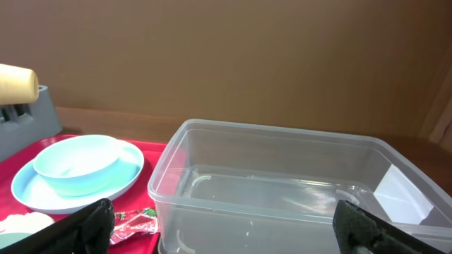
Query: Camera-to-pale blue bowl at (75, 166) range?
A: 74.6 cm
B: 21.0 cm
C: 39.6 cm
D: 140.4 cm
Result: C
Query: Is the fingertip distance to the light blue plate at (33, 193) shorter than 20 cm?
A: Yes
B: No
Result: B
Query: What lateral offset do the fingertips have to make up to be aligned with the pale blue bowl at (75, 166)?
A: right by 26.0 cm
B: left by 26.0 cm
Result: B
